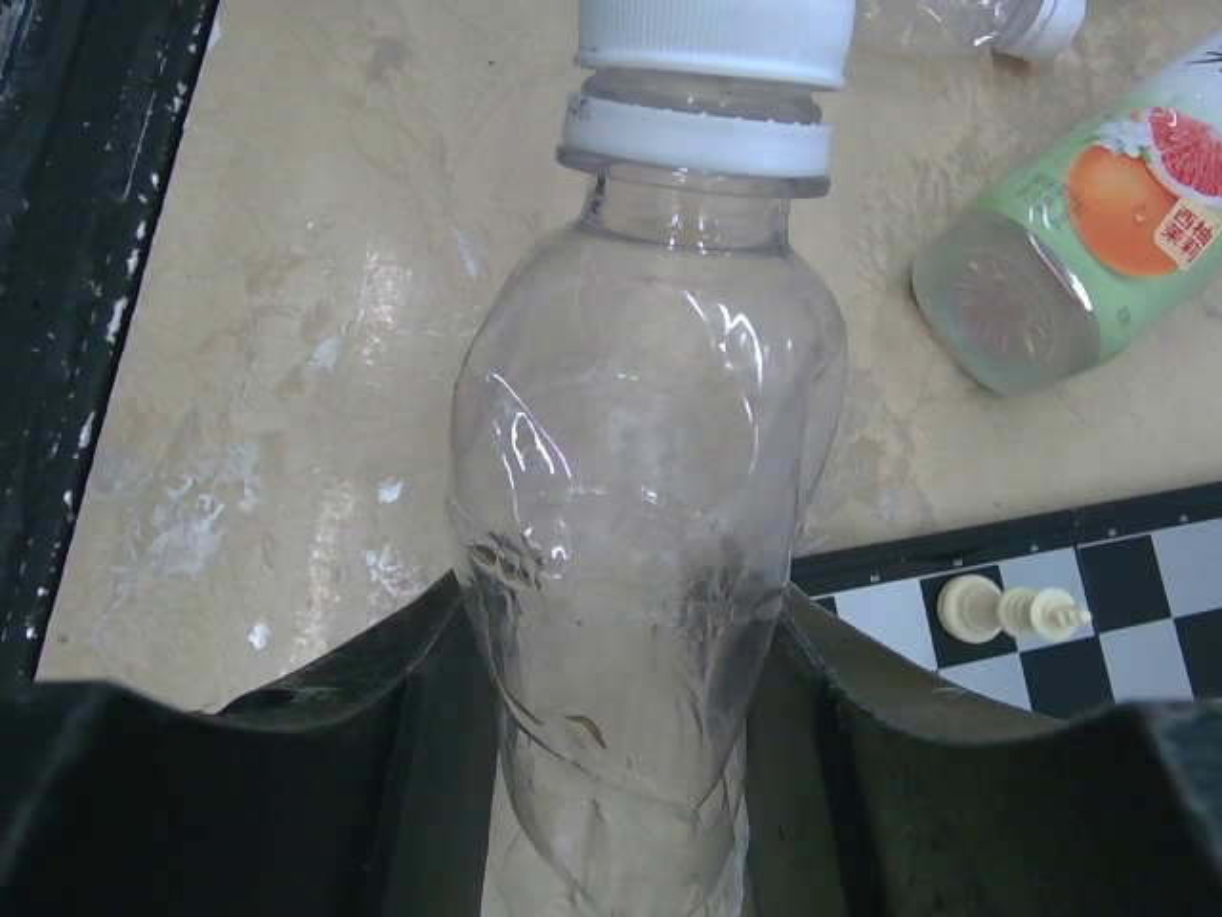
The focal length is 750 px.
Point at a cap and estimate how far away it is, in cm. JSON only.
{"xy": [778, 39], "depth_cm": 7.2}
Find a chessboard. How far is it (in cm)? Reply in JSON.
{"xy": [1138, 562], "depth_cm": 30.7}
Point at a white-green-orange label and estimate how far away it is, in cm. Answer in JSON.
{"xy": [1121, 199], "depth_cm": 26.0}
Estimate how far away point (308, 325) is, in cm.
29.3
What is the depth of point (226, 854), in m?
0.049
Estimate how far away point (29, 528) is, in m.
0.264
